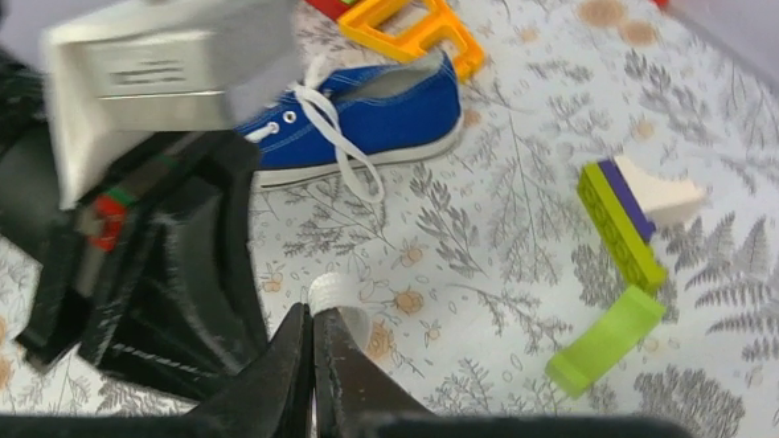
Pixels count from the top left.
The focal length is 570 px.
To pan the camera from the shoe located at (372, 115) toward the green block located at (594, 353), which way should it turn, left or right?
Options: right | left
right
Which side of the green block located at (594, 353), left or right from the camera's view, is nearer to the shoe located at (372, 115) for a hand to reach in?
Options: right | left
left
